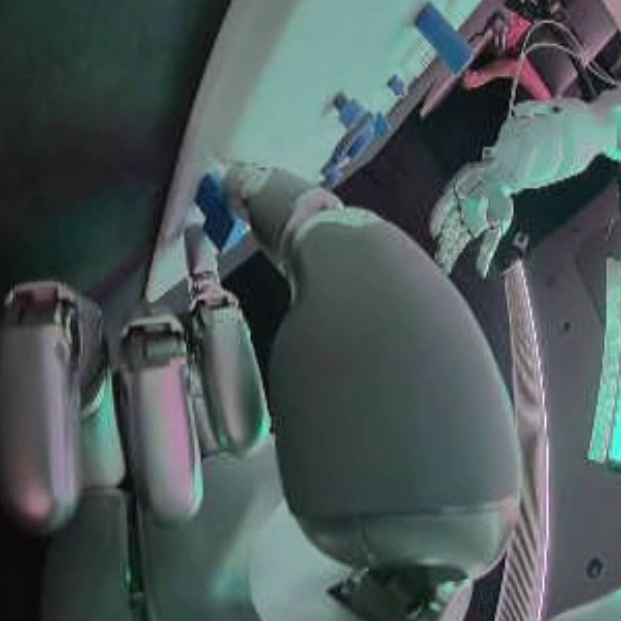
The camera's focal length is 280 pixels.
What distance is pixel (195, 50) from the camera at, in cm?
It's 6 centimeters away.
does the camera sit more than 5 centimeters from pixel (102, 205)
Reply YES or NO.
YES.
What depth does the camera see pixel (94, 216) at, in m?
Around 0.08 meters.
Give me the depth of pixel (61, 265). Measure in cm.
It's roughly 8 centimeters from the lens.
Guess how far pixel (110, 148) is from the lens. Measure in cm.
That's 6 centimeters.
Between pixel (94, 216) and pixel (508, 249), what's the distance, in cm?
Around 307 centimeters, point to point.
